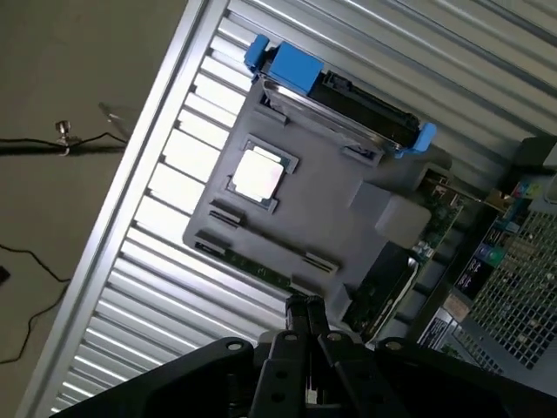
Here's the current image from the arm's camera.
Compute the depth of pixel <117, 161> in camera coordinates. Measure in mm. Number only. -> 1171
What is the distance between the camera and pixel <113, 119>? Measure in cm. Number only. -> 114.7
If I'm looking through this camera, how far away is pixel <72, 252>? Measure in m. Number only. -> 1.223
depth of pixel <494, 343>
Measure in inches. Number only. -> 10.8
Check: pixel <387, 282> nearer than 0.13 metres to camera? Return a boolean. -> false
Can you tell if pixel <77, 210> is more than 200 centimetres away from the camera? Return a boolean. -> false
